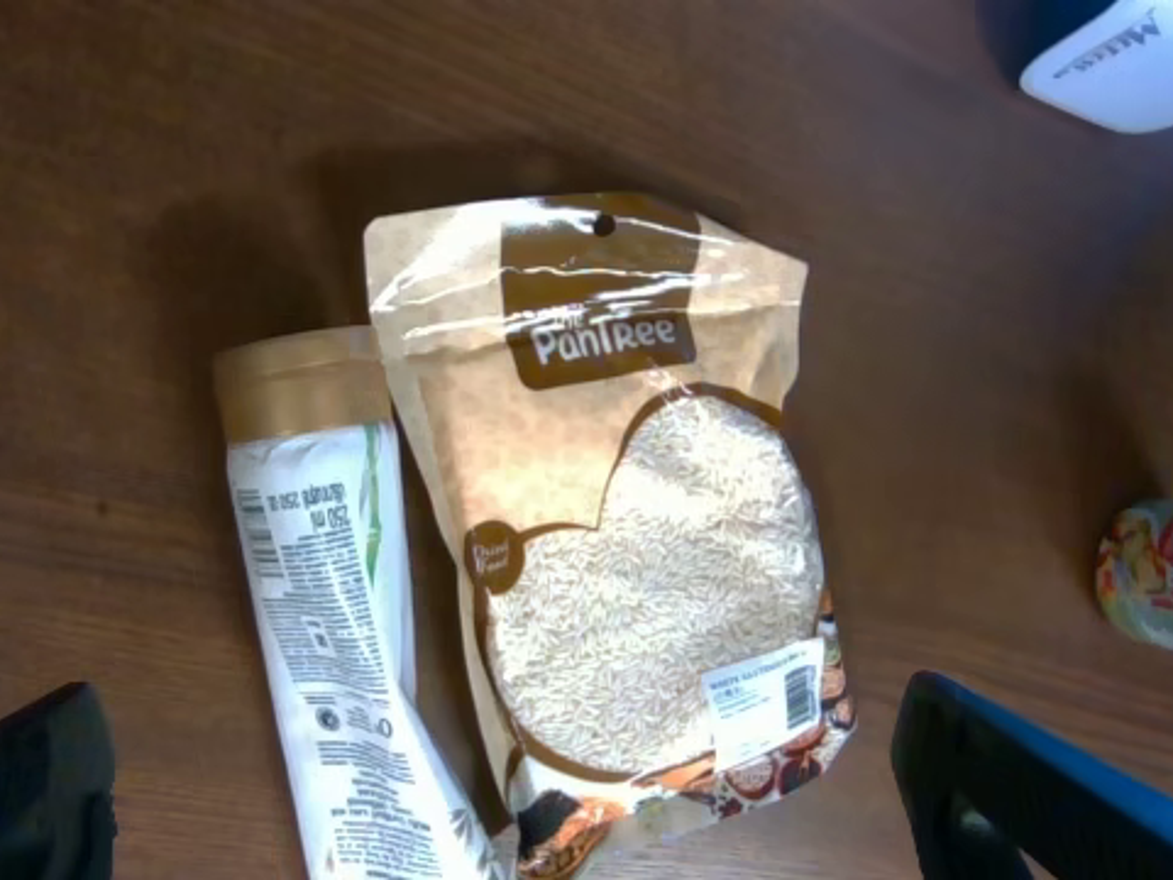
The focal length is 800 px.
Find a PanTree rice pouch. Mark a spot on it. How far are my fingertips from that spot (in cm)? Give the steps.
Where the fingertips would meet: at (499, 723), depth ≈ 9.5 cm
PanTree rice pouch: at (585, 319), depth ≈ 27.3 cm
Ahead = object depth - fingertip depth = 27.3 - 9.5 = 17.8 cm
Right of the fingertips ≈ 2.8 cm
Down from the fingertips ≈ -7.6 cm
Distance = sqrt(ahead^2 + right^2 + down^2) = sqrt(17.8^2 + 2.8^2 + (-7.6)^2) = 19.6 cm
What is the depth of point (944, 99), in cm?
34.1
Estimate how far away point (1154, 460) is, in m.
0.378
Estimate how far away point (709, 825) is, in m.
0.282
